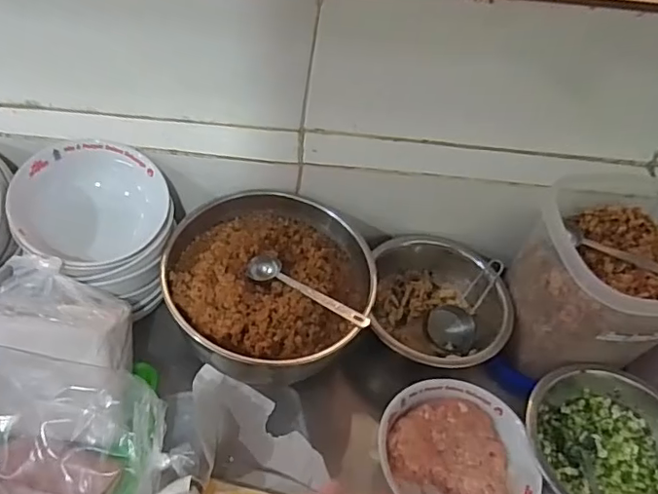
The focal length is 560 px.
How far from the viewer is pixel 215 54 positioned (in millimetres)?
565

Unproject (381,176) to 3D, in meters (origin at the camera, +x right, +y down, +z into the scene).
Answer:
(0.053, -0.074, 0.621)

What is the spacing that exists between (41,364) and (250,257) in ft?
0.750

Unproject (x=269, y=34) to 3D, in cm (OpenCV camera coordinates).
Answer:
(-6.0, -20.3, 55.1)

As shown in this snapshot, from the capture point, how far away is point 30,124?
0.593m

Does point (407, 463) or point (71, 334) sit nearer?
point (71, 334)

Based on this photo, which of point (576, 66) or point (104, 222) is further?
point (576, 66)

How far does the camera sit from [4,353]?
46.3 cm

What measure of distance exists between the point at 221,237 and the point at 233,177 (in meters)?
0.067

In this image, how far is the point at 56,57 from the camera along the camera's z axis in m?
0.566

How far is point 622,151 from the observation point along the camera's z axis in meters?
0.681

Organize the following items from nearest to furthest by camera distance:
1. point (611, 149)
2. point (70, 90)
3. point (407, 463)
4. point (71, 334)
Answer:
1. point (71, 334)
2. point (407, 463)
3. point (70, 90)
4. point (611, 149)

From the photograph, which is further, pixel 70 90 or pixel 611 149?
pixel 611 149

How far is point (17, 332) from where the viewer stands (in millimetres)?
464

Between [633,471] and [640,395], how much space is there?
0.254 feet

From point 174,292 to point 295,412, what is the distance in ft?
0.591

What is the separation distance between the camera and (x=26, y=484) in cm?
45.6

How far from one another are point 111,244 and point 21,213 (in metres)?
0.091

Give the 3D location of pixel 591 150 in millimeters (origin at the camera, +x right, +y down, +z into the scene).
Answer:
(297, -108, 691)

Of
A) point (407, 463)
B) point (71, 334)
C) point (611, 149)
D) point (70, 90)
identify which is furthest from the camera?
point (611, 149)

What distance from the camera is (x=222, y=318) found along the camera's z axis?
1.729 feet

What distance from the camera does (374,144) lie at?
2.117 ft

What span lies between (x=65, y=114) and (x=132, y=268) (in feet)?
0.690
